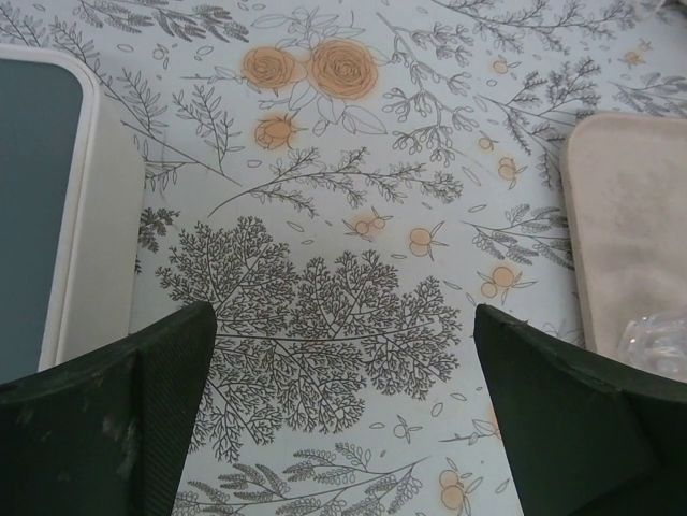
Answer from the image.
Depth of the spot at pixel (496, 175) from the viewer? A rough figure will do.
23 cm
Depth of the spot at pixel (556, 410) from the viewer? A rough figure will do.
9 cm
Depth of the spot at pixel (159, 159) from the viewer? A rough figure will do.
21 cm
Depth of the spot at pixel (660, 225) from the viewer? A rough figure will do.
24 cm
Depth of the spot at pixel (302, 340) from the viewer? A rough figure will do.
19 cm
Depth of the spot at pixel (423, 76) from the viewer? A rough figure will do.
24 cm
